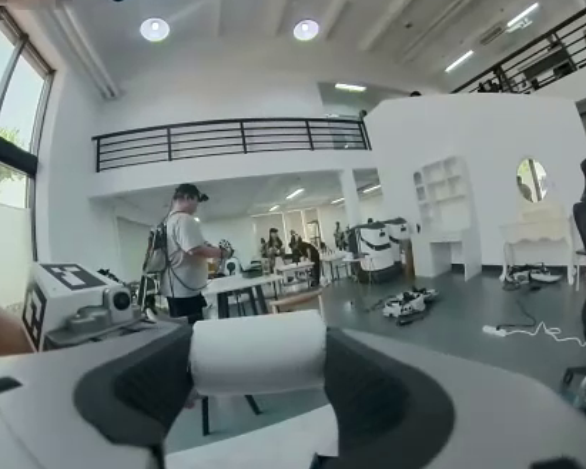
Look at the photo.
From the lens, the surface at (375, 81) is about five hundred seventeen centimetres away.
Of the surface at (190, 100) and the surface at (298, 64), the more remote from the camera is the surface at (298, 64).
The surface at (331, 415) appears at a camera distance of thirty-seven centimetres.
